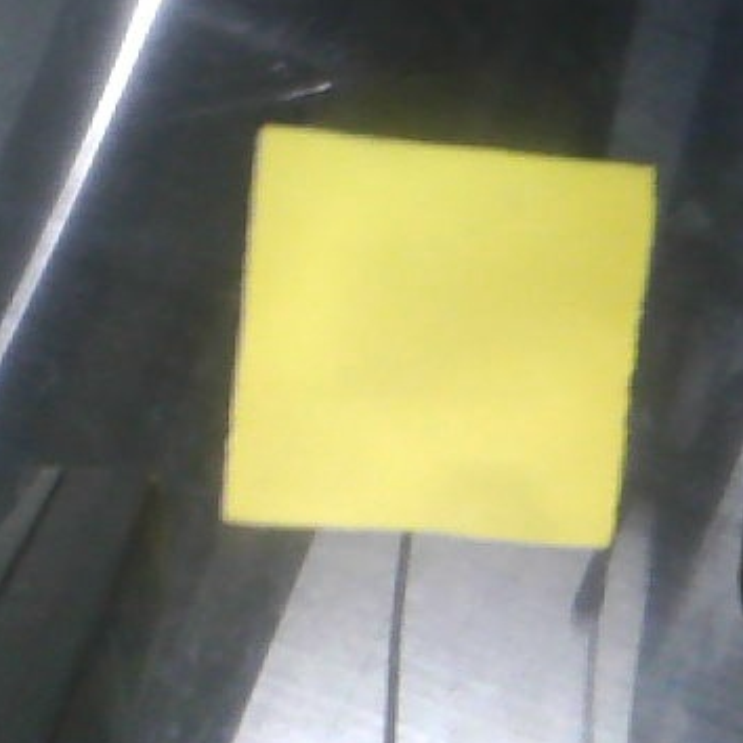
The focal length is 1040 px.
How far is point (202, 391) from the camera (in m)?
0.213
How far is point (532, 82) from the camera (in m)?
0.214
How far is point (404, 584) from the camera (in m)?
0.221
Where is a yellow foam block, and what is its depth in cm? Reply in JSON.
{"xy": [437, 338], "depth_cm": 15.6}
